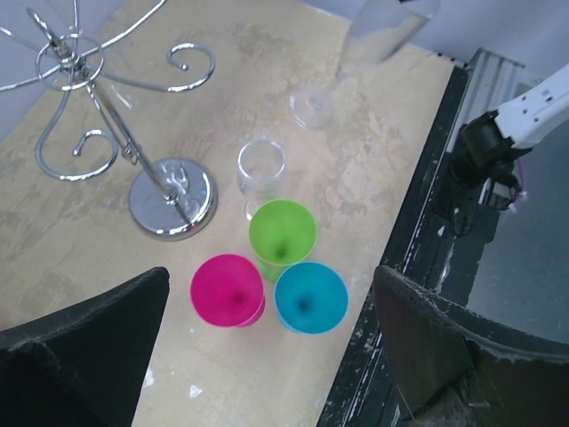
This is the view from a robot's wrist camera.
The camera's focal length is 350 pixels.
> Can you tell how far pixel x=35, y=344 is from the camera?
7.0 centimetres
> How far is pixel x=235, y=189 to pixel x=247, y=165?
17.3 centimetres
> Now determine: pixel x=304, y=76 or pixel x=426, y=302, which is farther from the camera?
pixel x=304, y=76
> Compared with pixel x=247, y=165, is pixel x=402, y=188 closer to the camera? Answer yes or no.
no
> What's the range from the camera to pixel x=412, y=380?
10.5 centimetres
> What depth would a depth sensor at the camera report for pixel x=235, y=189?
60.8 centimetres
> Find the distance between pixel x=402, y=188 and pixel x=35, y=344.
61.4 centimetres
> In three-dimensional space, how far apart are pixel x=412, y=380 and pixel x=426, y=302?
2.5 centimetres
